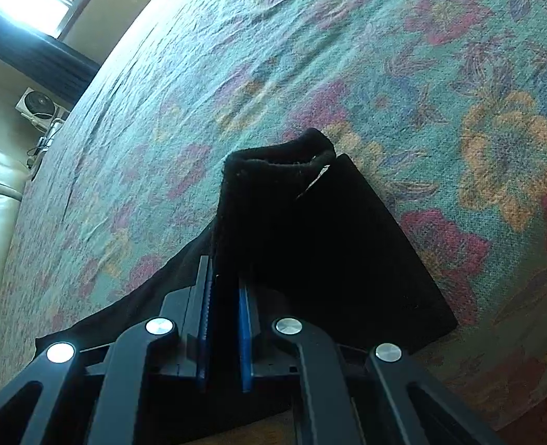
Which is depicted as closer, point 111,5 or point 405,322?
point 405,322

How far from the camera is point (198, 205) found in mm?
317

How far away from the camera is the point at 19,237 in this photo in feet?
3.68

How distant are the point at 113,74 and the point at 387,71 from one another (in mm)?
1091

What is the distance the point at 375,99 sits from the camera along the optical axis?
221 millimetres

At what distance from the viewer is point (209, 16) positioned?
529mm

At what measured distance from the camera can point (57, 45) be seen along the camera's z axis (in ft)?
6.87

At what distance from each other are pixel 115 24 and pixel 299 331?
3216 millimetres

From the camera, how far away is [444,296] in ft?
0.50

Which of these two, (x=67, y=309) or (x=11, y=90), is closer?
(x=67, y=309)

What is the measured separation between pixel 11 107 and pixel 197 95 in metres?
2.94

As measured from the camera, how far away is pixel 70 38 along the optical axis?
2.21 m

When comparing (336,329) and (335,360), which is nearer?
(335,360)

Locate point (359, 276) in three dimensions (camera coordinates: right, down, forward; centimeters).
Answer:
(5.0, 3.1, 17.8)

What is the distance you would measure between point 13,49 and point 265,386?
132.30 inches

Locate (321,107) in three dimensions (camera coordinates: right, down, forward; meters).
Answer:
(0.042, -0.095, 0.254)

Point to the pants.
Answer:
(277,212)

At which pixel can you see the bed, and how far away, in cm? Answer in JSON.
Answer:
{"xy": [406, 20], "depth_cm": 22.0}

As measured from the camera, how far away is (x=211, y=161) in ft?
1.09
